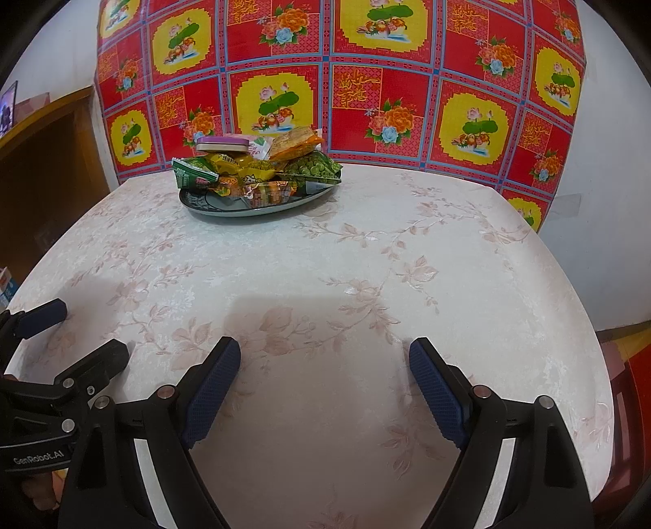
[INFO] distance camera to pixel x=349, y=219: 21.2cm.
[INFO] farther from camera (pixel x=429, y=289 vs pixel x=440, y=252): Pixel x=440, y=252.
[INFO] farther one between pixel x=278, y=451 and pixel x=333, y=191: Pixel x=333, y=191.
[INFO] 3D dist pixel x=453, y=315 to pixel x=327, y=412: 9.2cm.
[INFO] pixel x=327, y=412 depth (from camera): 9.8cm.
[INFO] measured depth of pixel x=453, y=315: 13.5cm.
